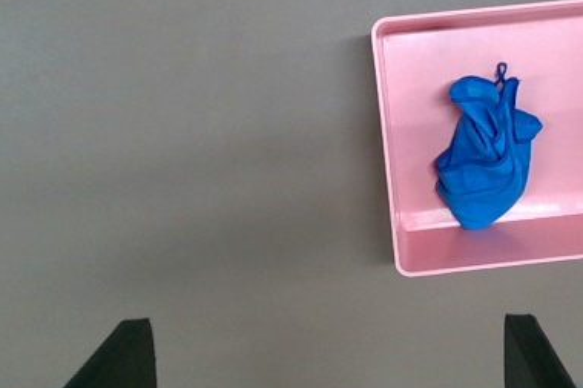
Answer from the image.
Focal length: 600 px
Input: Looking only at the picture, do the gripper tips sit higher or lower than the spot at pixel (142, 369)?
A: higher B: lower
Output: A
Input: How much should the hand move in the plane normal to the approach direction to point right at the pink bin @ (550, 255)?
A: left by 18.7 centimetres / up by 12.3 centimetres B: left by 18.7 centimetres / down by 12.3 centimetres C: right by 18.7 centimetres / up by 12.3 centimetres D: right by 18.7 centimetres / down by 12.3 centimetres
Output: D
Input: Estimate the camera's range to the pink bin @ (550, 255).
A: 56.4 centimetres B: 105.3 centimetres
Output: A
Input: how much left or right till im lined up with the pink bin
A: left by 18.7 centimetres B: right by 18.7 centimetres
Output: B
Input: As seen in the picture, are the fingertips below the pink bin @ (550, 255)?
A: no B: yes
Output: B
